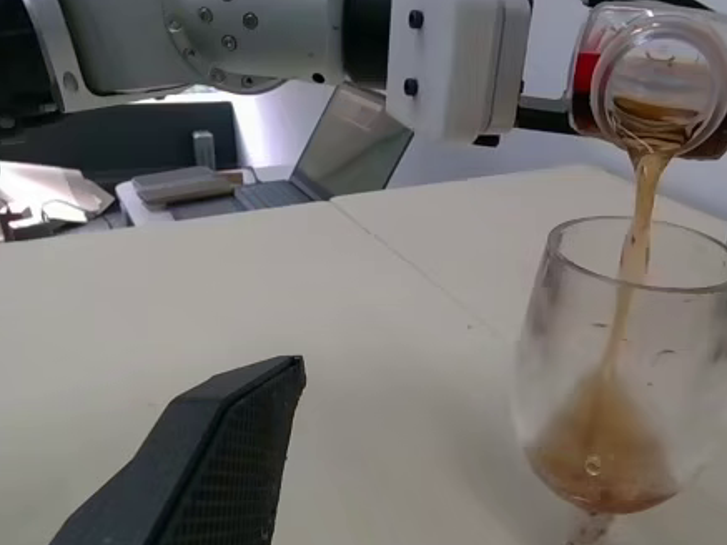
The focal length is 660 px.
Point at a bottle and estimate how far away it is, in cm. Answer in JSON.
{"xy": [661, 82], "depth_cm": 18.2}
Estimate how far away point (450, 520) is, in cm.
31.7
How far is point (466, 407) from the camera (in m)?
0.395
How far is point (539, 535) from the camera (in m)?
0.309
